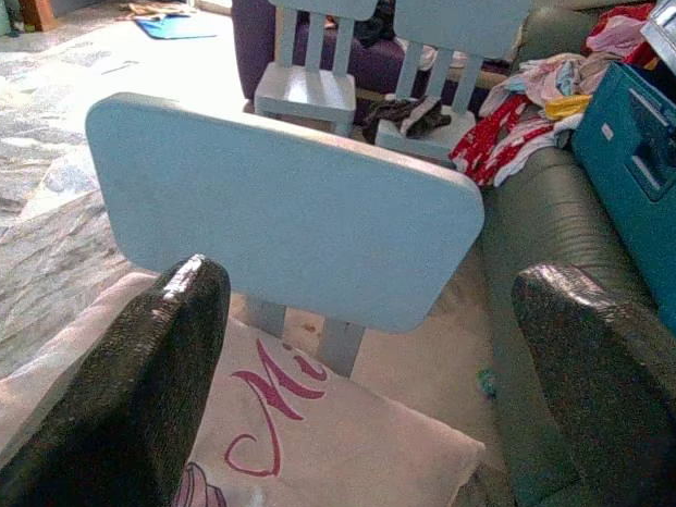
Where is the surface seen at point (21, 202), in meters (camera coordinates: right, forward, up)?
(-0.838, 1.161, 0.134)

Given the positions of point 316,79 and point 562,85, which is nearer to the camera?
point 562,85

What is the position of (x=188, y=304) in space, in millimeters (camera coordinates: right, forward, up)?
(-26, 79, -9)

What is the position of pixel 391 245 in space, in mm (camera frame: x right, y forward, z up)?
(47, 389, 7)

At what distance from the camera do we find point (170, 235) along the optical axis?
42.6 centimetres

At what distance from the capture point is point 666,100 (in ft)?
2.088

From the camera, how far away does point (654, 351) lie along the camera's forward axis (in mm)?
66

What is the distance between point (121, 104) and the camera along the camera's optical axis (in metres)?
0.355

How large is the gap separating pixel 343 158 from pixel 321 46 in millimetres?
1188

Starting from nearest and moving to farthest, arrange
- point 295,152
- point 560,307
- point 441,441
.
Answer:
point 560,307
point 295,152
point 441,441

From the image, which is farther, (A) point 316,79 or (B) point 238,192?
(A) point 316,79

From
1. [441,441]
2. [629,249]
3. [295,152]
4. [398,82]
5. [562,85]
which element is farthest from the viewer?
[398,82]

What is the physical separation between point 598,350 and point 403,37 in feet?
4.448

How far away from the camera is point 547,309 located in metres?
0.090

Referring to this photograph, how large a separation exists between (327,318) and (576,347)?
40.1 centimetres

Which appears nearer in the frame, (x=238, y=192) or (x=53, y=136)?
(x=238, y=192)

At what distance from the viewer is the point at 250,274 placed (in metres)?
0.438

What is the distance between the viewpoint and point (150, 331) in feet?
0.225

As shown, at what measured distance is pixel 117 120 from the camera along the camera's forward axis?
0.363 metres

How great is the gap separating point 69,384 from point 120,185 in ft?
1.269

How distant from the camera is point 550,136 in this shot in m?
0.944

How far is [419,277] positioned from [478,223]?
0.076 metres

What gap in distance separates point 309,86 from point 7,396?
3.804 feet
